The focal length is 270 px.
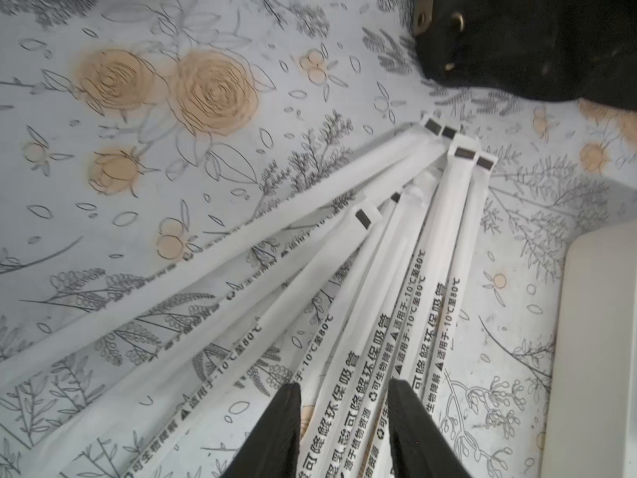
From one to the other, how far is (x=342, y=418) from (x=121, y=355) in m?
0.100

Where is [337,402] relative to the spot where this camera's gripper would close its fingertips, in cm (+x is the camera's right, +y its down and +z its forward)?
(0.2, 2.2, 3.3)

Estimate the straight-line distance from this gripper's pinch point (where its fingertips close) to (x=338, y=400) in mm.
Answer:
40

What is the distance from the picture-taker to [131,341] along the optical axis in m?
0.119

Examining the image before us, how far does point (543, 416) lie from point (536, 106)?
0.174 meters

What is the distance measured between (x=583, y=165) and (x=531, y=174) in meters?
0.042

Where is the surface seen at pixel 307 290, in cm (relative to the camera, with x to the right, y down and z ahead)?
(-0.4, 2.3, 12.9)

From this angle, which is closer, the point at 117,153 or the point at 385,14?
the point at 117,153

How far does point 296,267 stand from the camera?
0.128m

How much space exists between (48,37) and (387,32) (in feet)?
0.509

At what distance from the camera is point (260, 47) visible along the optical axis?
13.6 centimetres

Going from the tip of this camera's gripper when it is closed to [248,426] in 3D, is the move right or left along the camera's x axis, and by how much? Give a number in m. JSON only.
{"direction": "left", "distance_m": 0.039}

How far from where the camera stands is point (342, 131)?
13.9 centimetres

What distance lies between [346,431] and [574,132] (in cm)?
21.6

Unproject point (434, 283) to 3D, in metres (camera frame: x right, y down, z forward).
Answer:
(0.063, 0.023, 0.139)

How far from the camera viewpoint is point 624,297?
4.51 inches

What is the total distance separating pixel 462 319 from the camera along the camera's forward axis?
0.140 m

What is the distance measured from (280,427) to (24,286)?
0.386 feet

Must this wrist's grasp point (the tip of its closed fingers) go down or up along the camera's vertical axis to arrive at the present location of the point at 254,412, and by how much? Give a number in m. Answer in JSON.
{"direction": "down", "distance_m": 0.022}

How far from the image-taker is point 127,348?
11.9 centimetres

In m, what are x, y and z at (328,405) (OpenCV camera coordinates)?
(0.005, 0.074, 0.127)

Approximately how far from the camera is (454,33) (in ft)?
0.421

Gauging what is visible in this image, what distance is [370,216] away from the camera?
0.135m
